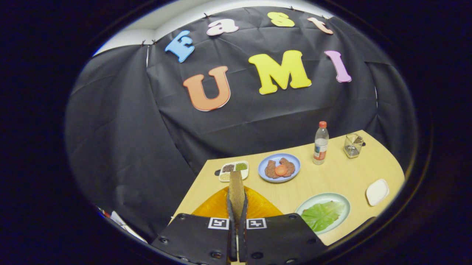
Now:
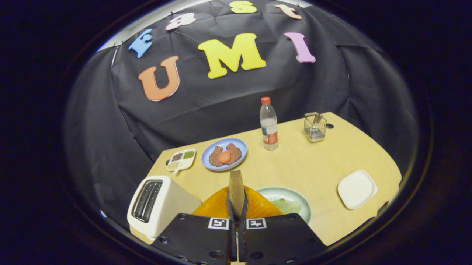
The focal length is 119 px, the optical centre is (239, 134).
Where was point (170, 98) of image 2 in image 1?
[219, 109]
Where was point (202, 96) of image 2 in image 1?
[254, 111]
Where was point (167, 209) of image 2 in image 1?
hidden
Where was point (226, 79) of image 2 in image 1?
[276, 96]
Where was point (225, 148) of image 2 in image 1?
[279, 162]
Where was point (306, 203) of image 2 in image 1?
[348, 203]
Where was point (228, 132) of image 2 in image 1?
[276, 147]
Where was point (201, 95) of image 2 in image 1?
[253, 109]
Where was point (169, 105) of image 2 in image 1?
[218, 116]
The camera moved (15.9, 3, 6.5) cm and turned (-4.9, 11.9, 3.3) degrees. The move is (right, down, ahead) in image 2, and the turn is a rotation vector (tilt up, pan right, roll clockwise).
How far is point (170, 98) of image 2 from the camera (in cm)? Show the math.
Same point in image 1: (219, 109)
Lens distortion: too large to triangulate
Depth ≈ 64.6 cm
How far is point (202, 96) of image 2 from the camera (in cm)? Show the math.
Same point in image 1: (254, 111)
Lens distortion: too large to triangulate
Depth ≈ 68.3 cm
